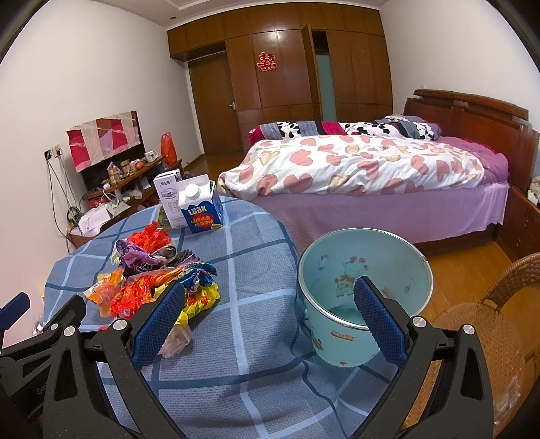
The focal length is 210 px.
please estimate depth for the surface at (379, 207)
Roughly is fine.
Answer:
~0.82 m
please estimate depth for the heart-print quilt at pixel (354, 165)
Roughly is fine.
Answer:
~0.80 m
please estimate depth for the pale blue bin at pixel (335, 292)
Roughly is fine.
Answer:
~0.45 m
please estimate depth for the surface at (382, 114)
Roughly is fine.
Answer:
~2.86 m
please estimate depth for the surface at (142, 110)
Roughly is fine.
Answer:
~2.03 m
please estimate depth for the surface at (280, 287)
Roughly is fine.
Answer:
~0.27 m
